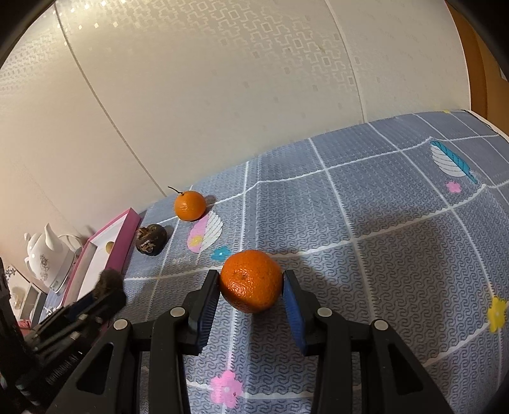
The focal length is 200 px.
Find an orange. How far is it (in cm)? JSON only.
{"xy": [251, 280], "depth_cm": 10.2}
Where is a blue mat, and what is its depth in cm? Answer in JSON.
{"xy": [382, 255], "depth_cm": 11.6}
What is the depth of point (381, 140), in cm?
20.1
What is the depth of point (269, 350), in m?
0.11
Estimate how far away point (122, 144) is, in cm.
27.8
